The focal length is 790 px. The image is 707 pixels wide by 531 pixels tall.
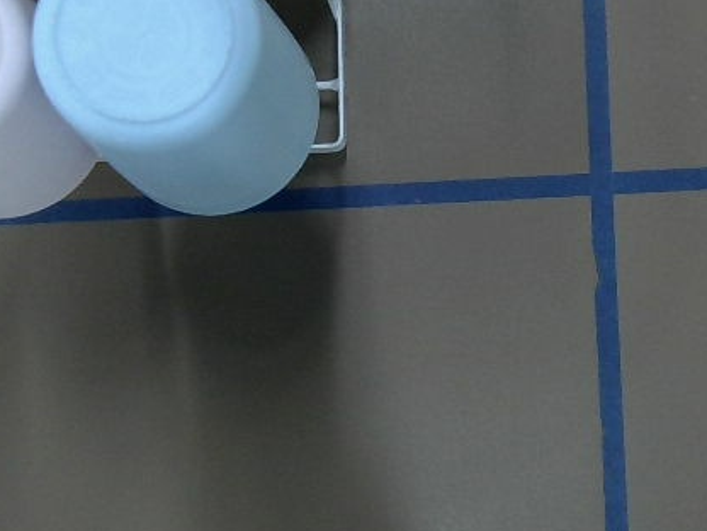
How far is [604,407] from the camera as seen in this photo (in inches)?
13.57

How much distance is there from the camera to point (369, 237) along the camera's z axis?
0.35 meters

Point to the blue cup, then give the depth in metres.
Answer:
(175, 70), 0.192 metres

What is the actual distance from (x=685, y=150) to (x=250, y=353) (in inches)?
8.38

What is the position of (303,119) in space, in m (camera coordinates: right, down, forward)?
(-0.016, -0.046, 0.248)

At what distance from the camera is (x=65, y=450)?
365 millimetres

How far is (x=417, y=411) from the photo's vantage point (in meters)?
0.35

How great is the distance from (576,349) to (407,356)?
0.07 metres

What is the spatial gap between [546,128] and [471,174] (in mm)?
39

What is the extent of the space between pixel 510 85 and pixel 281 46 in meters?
0.16

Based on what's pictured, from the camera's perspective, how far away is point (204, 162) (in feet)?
0.69

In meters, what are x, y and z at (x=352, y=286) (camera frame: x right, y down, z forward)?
(0.000, 0.009, 0.352)

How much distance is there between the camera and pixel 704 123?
33.7 cm

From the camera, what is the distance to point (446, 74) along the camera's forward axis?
0.35m

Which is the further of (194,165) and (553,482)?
(553,482)

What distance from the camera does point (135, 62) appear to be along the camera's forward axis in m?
0.19

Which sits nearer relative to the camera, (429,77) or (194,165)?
(194,165)

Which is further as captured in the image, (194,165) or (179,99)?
(194,165)
